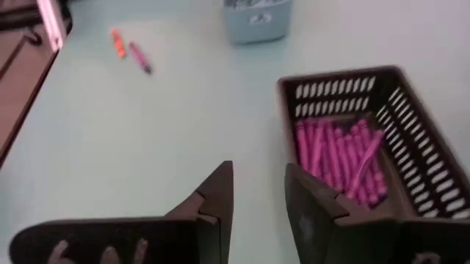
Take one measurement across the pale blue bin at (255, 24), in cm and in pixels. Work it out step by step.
Real span ~ 8.9 cm
Opposite edges: (225, 22), (289, 22)
Apparent span = 289 - 225 = 64 px
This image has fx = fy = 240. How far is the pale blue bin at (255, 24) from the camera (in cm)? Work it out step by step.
Distance from the camera = focal length * real span / apparent span = 240 * 8.9 / 64 = 33.4 cm
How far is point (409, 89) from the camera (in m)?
0.204
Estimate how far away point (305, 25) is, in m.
0.362
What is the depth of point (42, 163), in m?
0.279
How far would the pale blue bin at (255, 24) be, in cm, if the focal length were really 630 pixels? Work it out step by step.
Distance from the camera = focal length * real span / apparent span = 630 * 8.9 / 64 = 87.6 cm
